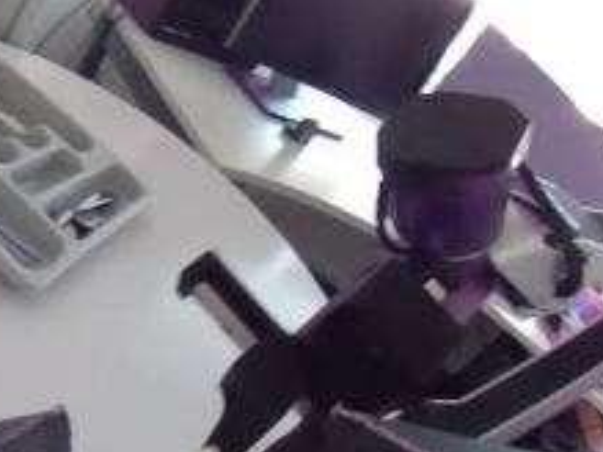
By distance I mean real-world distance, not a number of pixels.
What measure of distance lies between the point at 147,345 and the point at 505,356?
1753mm

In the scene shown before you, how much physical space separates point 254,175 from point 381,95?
687 millimetres

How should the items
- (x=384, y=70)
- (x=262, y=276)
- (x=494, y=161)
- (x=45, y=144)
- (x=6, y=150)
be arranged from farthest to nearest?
(x=384, y=70) > (x=262, y=276) > (x=45, y=144) > (x=6, y=150) > (x=494, y=161)

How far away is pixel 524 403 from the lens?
452mm

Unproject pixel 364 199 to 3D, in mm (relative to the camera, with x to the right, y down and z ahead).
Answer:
(149, -61, 1456)

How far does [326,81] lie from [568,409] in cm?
127.3

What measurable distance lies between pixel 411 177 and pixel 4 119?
0.610 m

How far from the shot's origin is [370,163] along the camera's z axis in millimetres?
1715

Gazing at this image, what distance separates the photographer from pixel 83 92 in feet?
3.114

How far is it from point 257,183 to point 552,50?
1724mm

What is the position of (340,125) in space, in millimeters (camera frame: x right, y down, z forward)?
(115, -290, 1794)

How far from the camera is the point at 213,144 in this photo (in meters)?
1.128

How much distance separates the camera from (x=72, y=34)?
4.770ft

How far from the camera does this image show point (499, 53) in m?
1.796

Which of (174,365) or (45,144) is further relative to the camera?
(45,144)

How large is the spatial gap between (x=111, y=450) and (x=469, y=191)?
36.9 cm

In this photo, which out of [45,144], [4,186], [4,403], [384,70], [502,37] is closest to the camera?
[4,403]

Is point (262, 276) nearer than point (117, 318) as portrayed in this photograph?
No

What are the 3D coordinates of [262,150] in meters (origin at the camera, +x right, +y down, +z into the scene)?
(-0.077, -0.155, 1.268)

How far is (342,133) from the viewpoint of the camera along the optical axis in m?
1.756

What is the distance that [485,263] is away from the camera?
0.964ft

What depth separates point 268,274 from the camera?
873mm

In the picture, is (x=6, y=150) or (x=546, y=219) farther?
(x=6, y=150)
